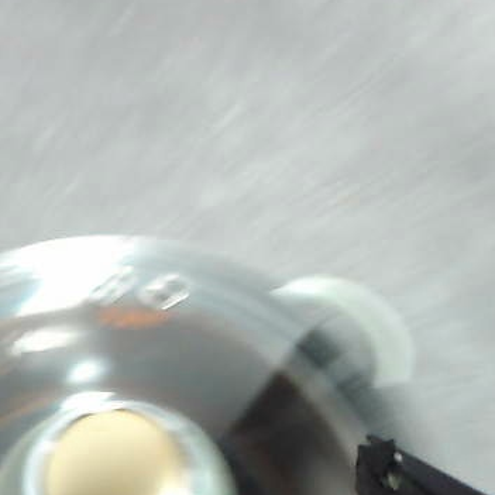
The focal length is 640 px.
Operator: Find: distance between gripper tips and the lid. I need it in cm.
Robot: ~17.1 cm
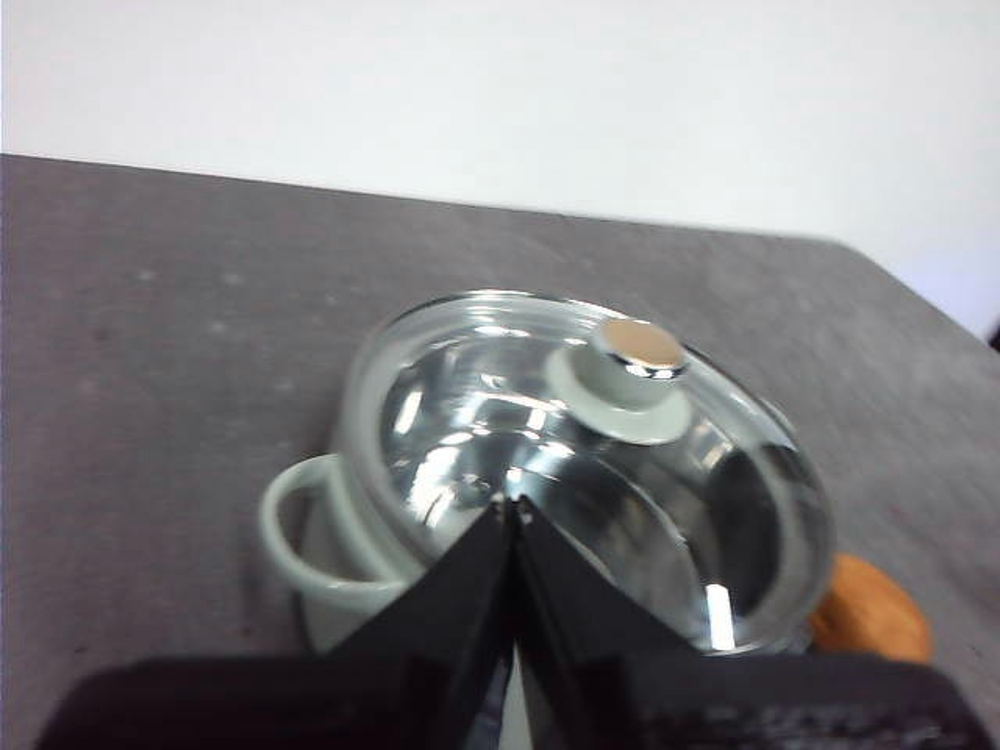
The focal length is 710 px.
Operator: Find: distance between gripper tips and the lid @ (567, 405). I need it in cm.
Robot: ~17.5 cm
